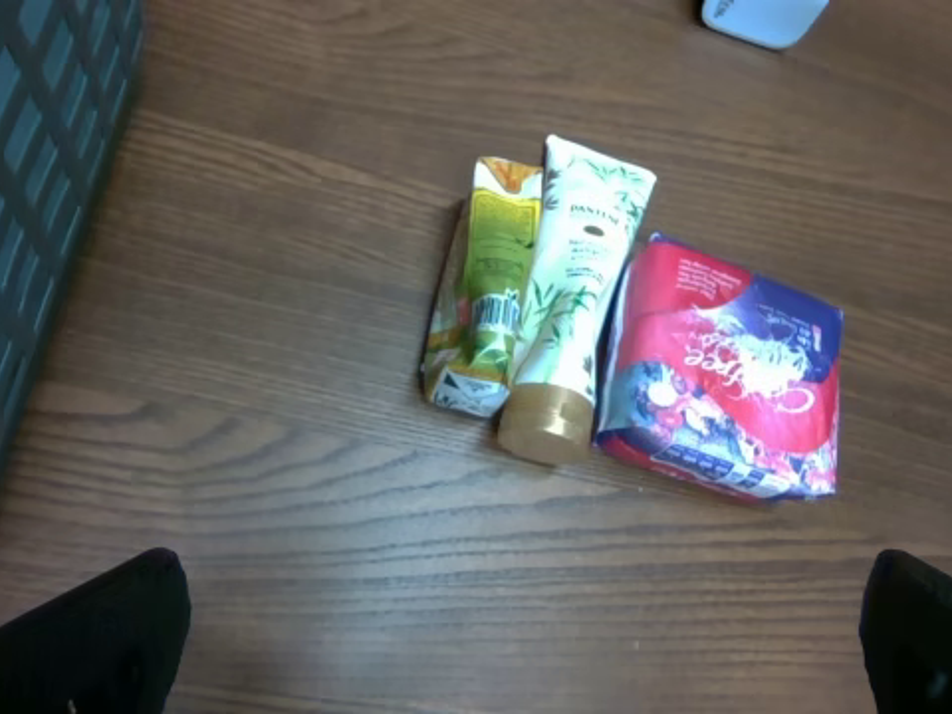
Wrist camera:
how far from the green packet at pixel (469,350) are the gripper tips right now 0.219 metres
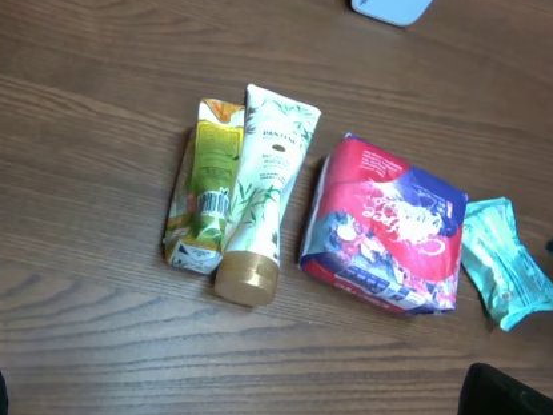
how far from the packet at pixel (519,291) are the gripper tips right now 0.426 metres
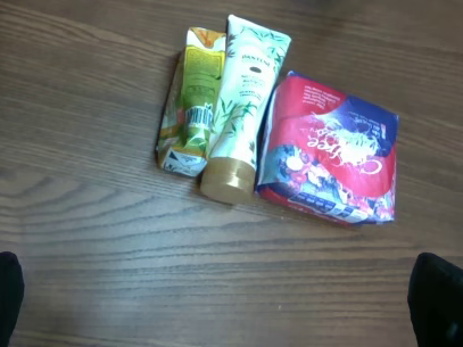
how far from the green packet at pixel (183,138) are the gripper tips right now 0.219 metres
